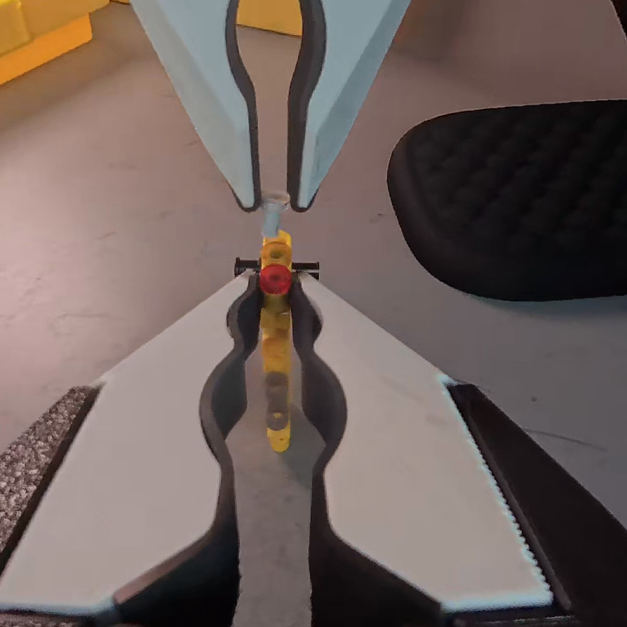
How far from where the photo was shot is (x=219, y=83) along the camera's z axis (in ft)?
0.382

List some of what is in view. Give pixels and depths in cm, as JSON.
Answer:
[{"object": "grey tabletop", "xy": [64, 219], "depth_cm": 28.4}, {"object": "thin yellow beam", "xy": [275, 364], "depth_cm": 15.9}]

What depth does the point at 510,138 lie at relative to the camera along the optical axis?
0.300 meters

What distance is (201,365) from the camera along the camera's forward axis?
3.92 inches

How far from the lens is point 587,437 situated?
215 mm

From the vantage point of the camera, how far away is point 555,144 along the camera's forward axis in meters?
0.298

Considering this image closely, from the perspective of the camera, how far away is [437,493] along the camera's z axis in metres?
0.077

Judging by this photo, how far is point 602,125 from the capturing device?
12.19 inches

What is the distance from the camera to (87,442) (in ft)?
0.271
